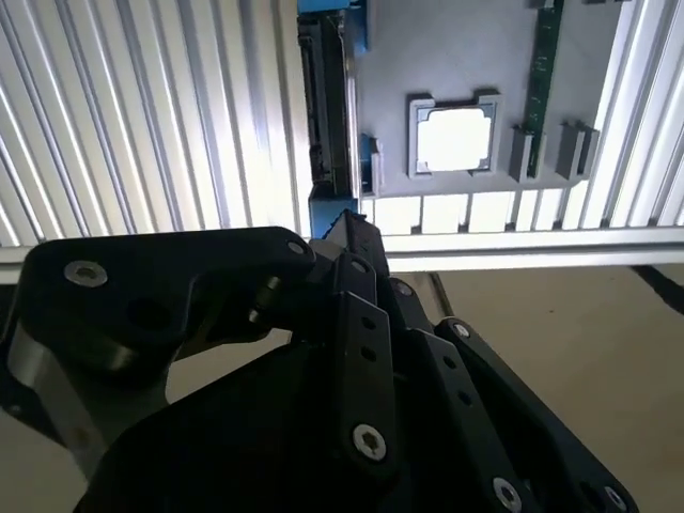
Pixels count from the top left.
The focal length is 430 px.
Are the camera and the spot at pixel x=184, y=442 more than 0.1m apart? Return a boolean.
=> False
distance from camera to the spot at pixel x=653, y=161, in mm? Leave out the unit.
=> 323
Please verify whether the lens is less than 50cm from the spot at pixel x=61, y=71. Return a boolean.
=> True
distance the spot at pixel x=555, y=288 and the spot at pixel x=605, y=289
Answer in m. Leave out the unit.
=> 0.140
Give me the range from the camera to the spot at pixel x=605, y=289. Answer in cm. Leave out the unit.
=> 123.8
